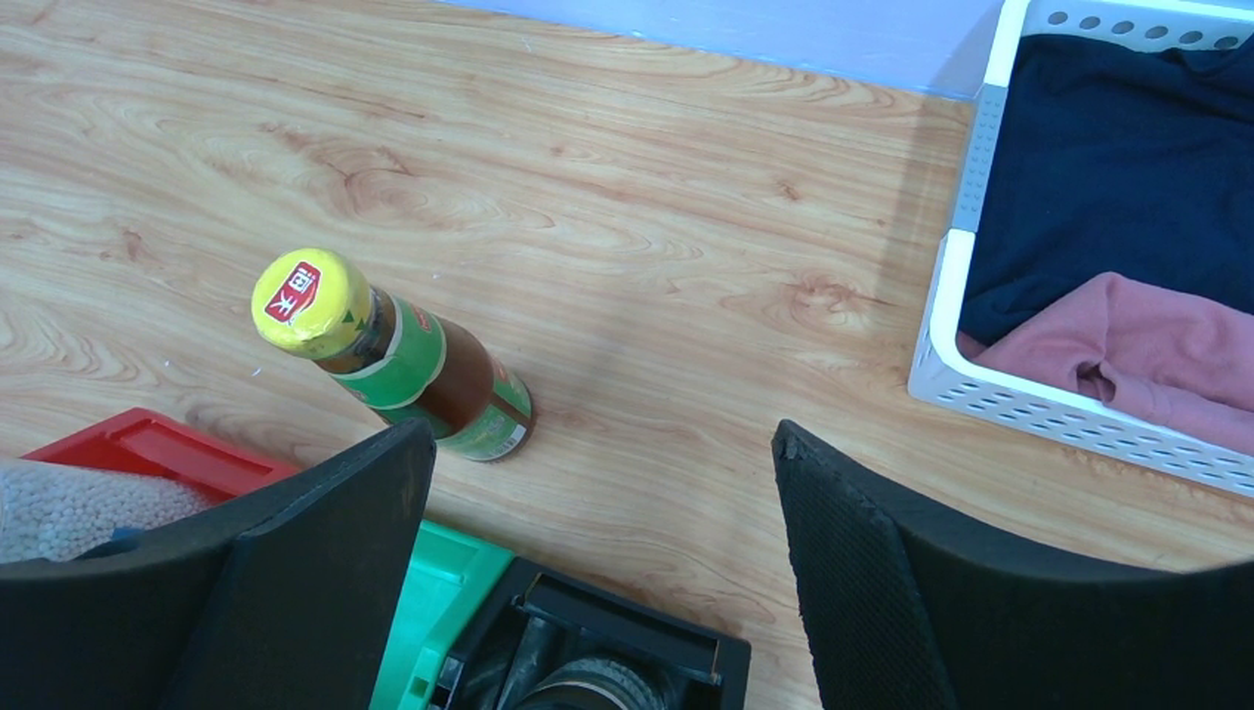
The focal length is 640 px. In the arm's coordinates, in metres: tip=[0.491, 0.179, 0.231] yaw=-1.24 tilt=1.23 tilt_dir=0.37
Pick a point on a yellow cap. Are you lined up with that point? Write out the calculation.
Yellow cap: at (311, 292)
Going straight down, the gripper lands at: (651, 522)
Error right in the image ~ -0.087 m
Error up in the image ~ 0.047 m
Image right, in the arm's axes = (cos(yaw), sin(yaw)) = (cos(-1.24), sin(-1.24)) = (0.325, -0.946)
Image up, in the arm's axes = (-sin(yaw), cos(yaw)) = (0.946, 0.325)
Move = error right * image right + error up * image up = -0.087 * (0.325, -0.946) + 0.047 * (0.946, 0.325) = (0.016, 0.098) m
Goal = tip + move = (0.491, 0.179) + (0.016, 0.098) = (0.507, 0.277) m
Distance to move = sqrt(0.016**2 + 0.098**2) = 0.099 m
Lined up (within 0.02 m)? 0.099 >= 0.02, so no
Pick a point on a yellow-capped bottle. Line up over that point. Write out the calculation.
Yellow-capped bottle: at (398, 355)
Going straight down, the gripper lands at: (651, 522)
Error right in the image ~ -0.077 m
Error up in the image ~ 0.041 m
Image right, in the arm's axes = (cos(yaw), sin(yaw)) = (cos(-1.24), sin(-1.24)) = (0.325, -0.946)
Image up, in the arm's axes = (-sin(yaw), cos(yaw)) = (0.946, 0.325)
Move = error right * image right + error up * image up = -0.077 * (0.325, -0.946) + 0.041 * (0.946, 0.325) = (0.014, 0.086) m
Goal = tip + move = (0.491, 0.179) + (0.014, 0.086) = (0.505, 0.265) m
Distance to move = sqrt(0.014**2 + 0.086**2) = 0.087 m
Lined up before moving (within 0.02 m)? 0.087 >= 0.02, so no
